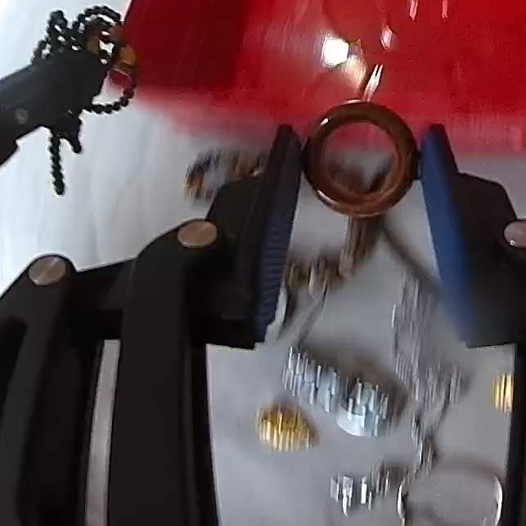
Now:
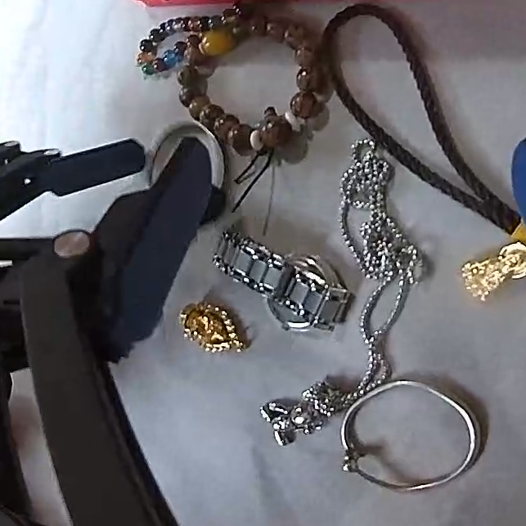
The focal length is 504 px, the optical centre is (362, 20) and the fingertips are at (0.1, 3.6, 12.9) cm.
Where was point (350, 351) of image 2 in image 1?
[404, 444]
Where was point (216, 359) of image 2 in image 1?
[288, 452]
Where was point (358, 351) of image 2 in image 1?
[411, 443]
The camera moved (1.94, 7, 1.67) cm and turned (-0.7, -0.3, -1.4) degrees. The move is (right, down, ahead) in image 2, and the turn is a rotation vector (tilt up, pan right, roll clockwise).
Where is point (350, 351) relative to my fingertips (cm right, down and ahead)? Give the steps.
Same point in image 1: (404, 444)
Lens distortion: too large to triangulate
Estimated depth ≈ 15.2 cm
Right of the camera ≈ -0.4 cm
Down from the camera ≈ 11.9 cm
From the fingertips = (right, down, depth) - fingertips = (-0.4, 11.9, 15.2) - (0.1, 3.6, 12.9) = (-0.5, 8.3, 2.3) cm
Between the fingers? no
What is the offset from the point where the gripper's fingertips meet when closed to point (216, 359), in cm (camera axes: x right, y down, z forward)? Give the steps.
Same point in image 1: (288, 452)
Lens distortion: too large to triangulate
Estimated depth ≈ 16.6 cm
Right of the camera ≈ -6.0 cm
Down from the camera ≈ 14.0 cm
From the fingertips = (right, down, depth) - fingertips = (-6.0, 14.0, 16.6) - (0.1, 3.6, 12.9) = (-6.1, 10.4, 3.7) cm
Between the fingers? no
